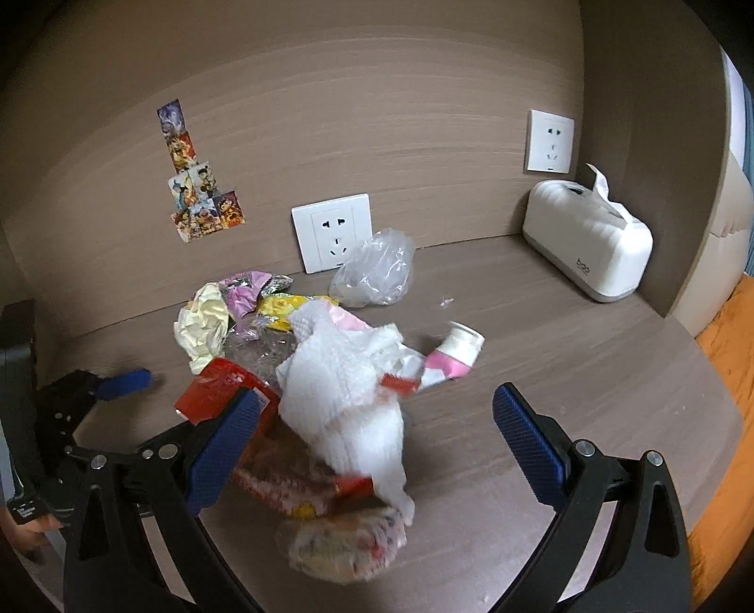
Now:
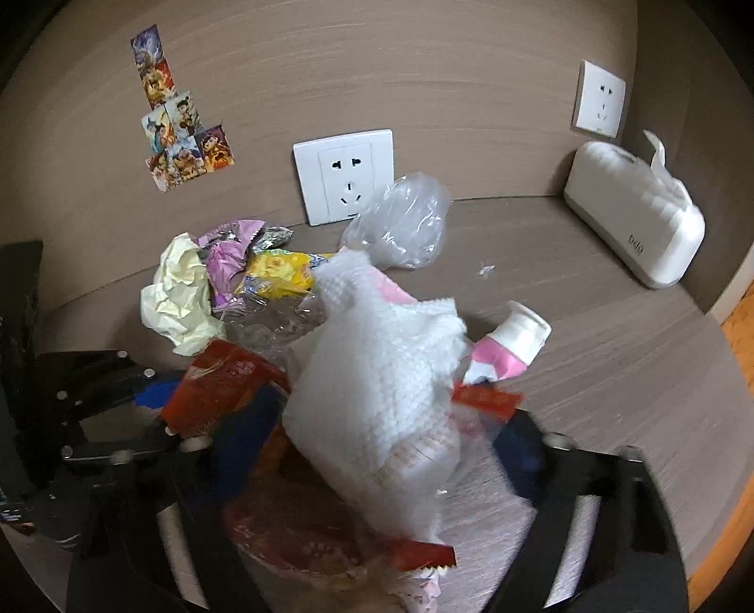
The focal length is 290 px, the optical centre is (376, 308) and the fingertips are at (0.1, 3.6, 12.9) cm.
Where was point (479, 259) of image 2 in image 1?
[441, 293]
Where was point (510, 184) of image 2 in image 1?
[473, 228]
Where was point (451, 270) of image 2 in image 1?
[417, 304]
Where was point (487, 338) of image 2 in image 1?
[436, 351]
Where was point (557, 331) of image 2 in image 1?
[509, 343]
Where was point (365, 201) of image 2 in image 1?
[349, 252]
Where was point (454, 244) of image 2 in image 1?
[422, 283]
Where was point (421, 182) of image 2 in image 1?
[391, 236]
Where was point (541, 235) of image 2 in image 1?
[498, 268]
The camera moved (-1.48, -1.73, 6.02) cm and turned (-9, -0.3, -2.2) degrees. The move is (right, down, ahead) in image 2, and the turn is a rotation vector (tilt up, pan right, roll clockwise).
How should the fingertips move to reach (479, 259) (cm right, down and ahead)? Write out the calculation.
In image 1: (441, 293)
Lens distortion: too large to triangulate
Estimated depth ~ 22.3 cm
Right of the camera ~ 8.3 cm
Down from the camera ~ -4.0 cm
From the fingertips = (right, down, depth) - fingertips = (8.3, -4.0, 22.3) - (0.1, 3.6, 12.9) = (8.2, -7.6, 9.4) cm
Between the fingers? no
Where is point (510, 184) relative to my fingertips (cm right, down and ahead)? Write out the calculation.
In image 1: (473, 228)
Lens distortion: too large to triangulate
Estimated depth ~ 27.1 cm
Right of the camera ~ 14.5 cm
Down from the camera ~ -13.5 cm
From the fingertips = (right, down, depth) - fingertips = (14.5, -13.5, 27.1) - (0.1, 3.6, 12.9) = (14.4, -17.1, 14.2) cm
Between the fingers? no
